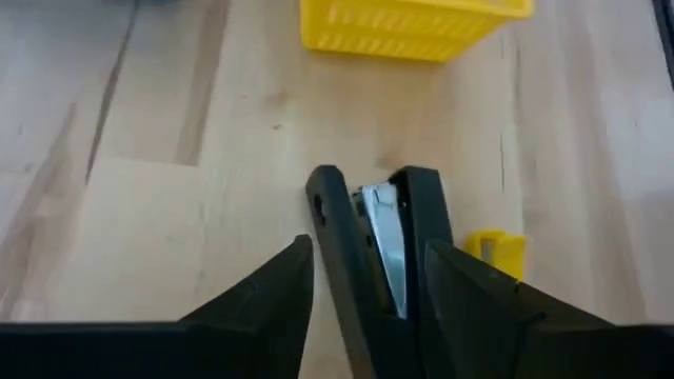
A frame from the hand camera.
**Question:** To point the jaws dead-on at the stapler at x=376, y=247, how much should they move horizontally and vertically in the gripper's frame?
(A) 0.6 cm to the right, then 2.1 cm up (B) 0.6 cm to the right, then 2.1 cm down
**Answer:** (B) 0.6 cm to the right, then 2.1 cm down

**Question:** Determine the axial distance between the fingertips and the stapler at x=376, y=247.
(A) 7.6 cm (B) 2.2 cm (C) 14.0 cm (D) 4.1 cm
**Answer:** (D) 4.1 cm

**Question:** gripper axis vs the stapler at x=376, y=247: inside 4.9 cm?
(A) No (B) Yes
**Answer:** (B) Yes

